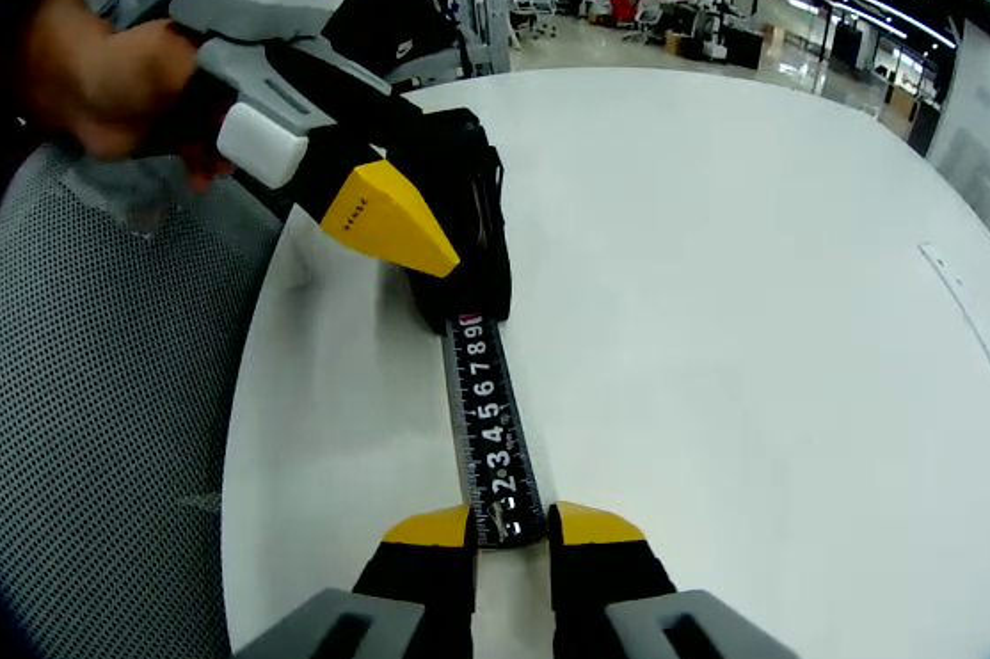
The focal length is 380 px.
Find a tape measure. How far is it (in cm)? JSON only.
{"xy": [496, 468], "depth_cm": 12.5}
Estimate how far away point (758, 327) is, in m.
0.168
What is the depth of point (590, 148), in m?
0.283
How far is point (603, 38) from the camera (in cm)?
347.8
